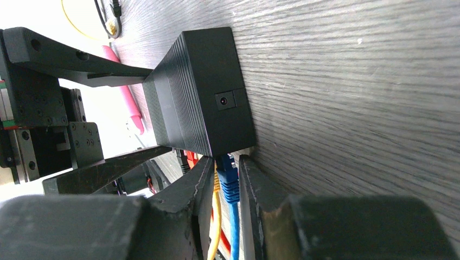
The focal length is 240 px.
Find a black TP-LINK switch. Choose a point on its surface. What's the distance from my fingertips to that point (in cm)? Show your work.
Where the fingertips would meet: at (226, 157), depth ≈ 14.9 cm
Black TP-LINK switch: at (193, 85), depth ≈ 12.1 cm
Forward = object depth - fingertip depth = 12.1 - 14.9 = -2.8 cm
Right of the fingertips ≈ -1.6 cm
Down from the fingertips ≈ -4.0 cm
Straight-line distance = √(forward² + right² + down²) = √((-2.8)² + (-1.6)² + (-4.0)²) = 5.1 cm
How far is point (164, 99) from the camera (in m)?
0.179
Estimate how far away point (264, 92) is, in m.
0.116
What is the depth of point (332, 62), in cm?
8.1
